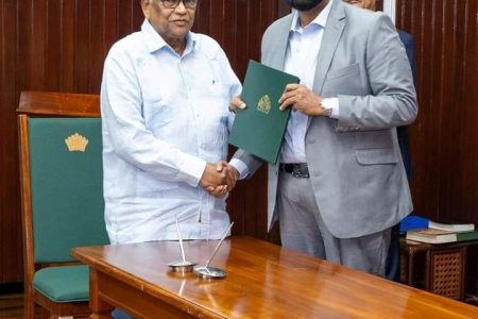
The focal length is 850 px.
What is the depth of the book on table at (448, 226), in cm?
424.6
